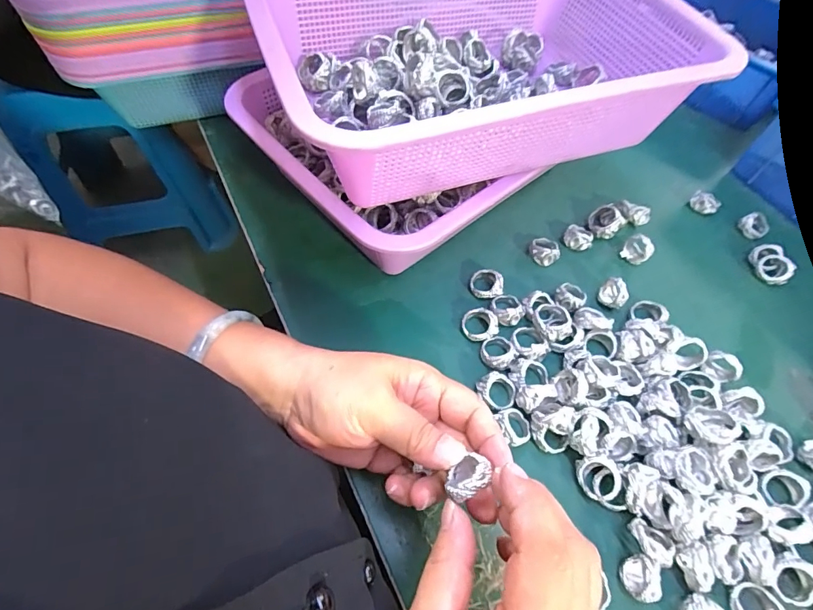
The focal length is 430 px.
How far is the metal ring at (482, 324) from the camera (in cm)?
33.7
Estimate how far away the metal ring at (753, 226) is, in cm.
41.8
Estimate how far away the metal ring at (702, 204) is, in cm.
42.9
